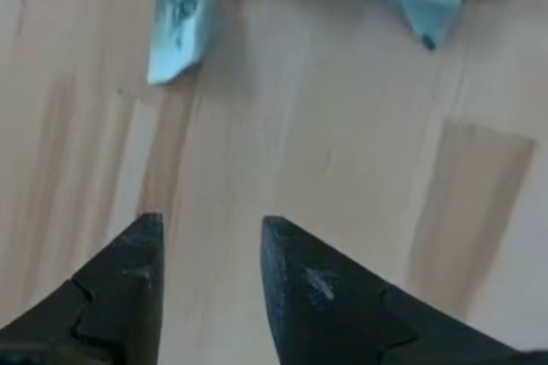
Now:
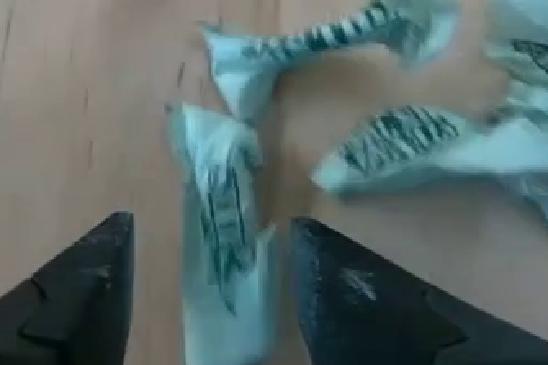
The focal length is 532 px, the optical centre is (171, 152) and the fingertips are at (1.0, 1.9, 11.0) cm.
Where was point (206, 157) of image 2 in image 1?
out of view
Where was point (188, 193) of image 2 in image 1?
out of view
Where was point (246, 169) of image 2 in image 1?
out of view
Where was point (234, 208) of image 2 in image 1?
out of view
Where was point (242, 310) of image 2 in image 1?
[185, 42]
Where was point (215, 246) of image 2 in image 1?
[174, 3]
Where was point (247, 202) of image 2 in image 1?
out of view
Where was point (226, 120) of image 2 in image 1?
out of view
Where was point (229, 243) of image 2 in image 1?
[182, 0]
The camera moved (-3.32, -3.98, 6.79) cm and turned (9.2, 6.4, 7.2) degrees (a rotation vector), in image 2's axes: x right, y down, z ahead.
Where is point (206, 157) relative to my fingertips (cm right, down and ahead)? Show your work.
In image 1: out of view, so can't triangulate
Estimated depth ≈ 11.5 cm
Right of the camera = (x - centre x) * depth / focal length = (206 - 171) * 11.5 / 532 = 0.8 cm
Down from the camera = (y - centre y) * depth / focal length = (157 - 152) * 11.5 / 532 = 0.1 cm
Offset = (right, down, depth) - fingertips = (0.8, 0.1, 11.5) - (1.0, 1.9, 11.0) = (-0.2, -1.8, 0.5) cm
Between the fingers? maybe
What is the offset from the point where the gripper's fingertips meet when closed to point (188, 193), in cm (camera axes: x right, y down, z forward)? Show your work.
In image 1: out of view, so can't triangulate
Estimated depth ≈ 11.8 cm
Right of the camera = (x - centre x) * depth / focal length = (188 - 171) * 11.8 / 532 = 0.4 cm
Down from the camera = (y - centre y) * depth / focal length = (193 - 152) * 11.8 / 532 = 0.9 cm
Offset = (right, down, depth) - fingertips = (0.4, 0.9, 11.8) - (1.0, 1.9, 11.0) = (-0.6, -1.0, 0.8) cm
Between the fingers? maybe
